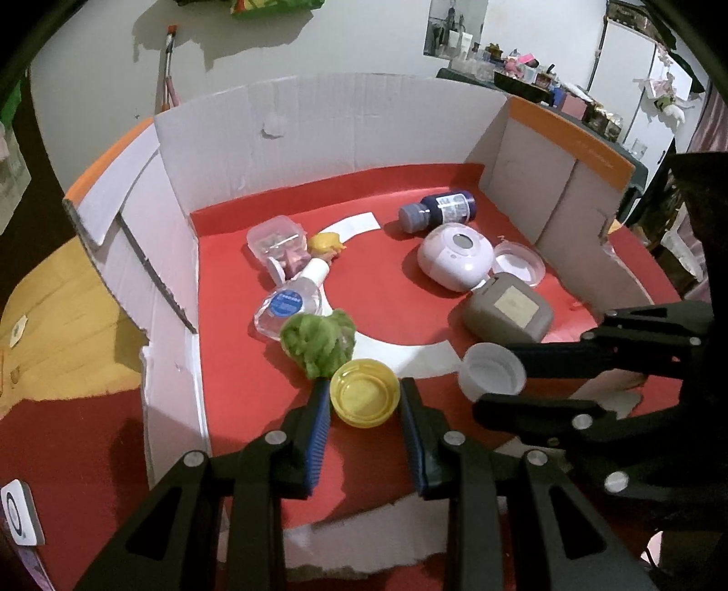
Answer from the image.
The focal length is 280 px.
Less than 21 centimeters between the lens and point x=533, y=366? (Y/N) Y
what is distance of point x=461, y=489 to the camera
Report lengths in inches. Somewhere near 2 inches.
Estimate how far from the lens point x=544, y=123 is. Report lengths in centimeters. Approximately 14 centimeters.
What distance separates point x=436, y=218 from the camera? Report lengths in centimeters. About 18 centimeters from the camera.
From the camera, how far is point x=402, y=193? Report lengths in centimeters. 22 centimeters, roughly.
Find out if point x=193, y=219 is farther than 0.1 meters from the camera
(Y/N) Y
